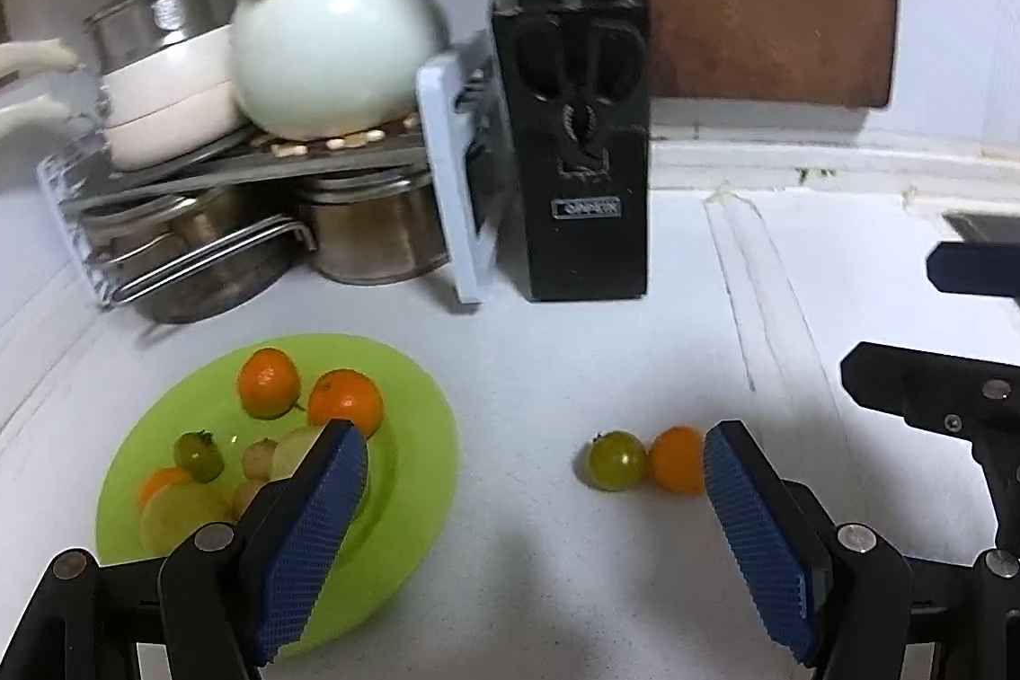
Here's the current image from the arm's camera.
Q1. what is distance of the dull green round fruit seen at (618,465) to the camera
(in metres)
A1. Looks like 0.240 metres.

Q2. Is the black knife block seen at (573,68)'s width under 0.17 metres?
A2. Yes

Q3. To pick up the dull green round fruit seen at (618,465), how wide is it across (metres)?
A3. It's about 0.028 metres across.

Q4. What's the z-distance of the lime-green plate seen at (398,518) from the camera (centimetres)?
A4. The depth is 23.2 centimetres.

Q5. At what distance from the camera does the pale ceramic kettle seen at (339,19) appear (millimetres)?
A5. About 274 millimetres from the camera.

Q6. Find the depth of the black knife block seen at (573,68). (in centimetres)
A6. The depth is 27.8 centimetres.

